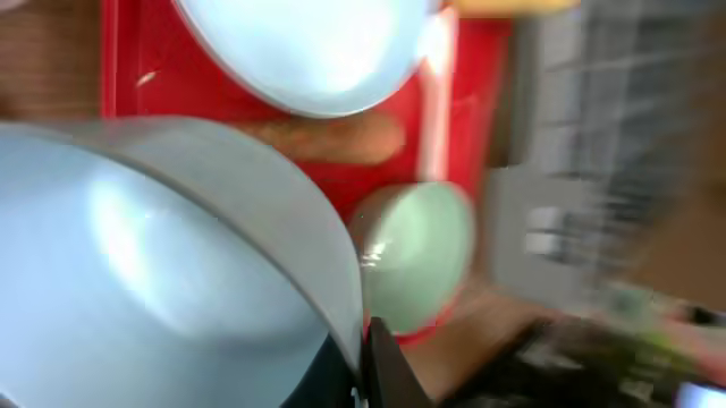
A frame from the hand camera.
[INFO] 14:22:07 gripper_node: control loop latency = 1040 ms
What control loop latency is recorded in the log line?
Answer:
1040 ms
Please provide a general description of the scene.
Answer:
A large, light grey-blue bowl is close to the camera, with the dark tips of a gripper at its rim. Behind it, a red tray holds a pale bowl, a small green bowl and a brown elongated object on a brown surface. The right side of the background is blurred and contains grey, brown and dark objects.
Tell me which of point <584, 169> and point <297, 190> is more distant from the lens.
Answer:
point <584, 169>
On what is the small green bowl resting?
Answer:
On a red tray
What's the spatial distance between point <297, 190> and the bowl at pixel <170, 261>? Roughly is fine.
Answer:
about 2 inches
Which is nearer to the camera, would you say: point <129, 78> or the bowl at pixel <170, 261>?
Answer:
the bowl at pixel <170, 261>
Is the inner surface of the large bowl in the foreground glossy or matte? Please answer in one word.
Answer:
Glossy
